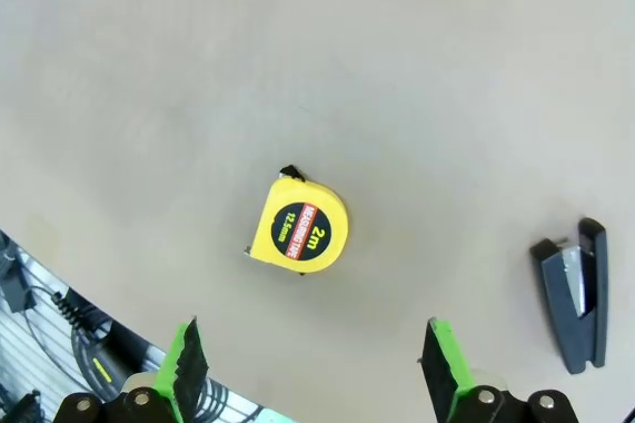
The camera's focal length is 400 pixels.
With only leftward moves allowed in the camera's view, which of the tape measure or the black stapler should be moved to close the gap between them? the black stapler
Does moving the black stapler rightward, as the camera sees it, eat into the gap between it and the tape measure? no
